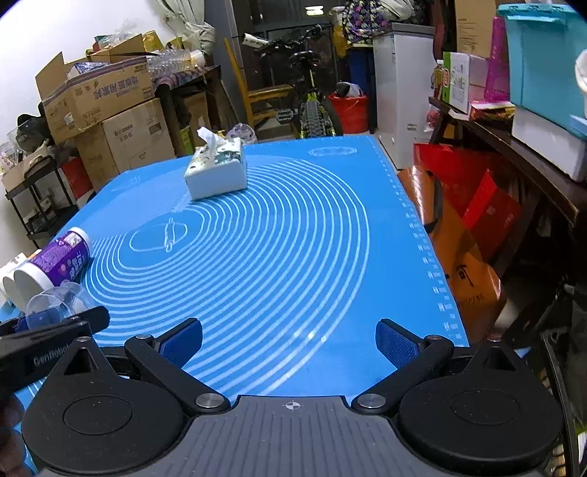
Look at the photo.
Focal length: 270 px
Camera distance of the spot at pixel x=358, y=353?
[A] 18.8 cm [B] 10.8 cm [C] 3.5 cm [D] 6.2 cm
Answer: [A]
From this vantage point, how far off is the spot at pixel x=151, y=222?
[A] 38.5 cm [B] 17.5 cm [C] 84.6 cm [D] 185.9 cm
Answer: [A]
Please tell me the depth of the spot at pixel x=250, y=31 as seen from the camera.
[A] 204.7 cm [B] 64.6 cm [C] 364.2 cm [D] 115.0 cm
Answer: [A]
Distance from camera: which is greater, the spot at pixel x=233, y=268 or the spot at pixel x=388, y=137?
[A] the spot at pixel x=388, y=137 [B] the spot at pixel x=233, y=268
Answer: [A]
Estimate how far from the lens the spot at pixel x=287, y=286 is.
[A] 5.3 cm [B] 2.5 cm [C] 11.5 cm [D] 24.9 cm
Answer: [D]
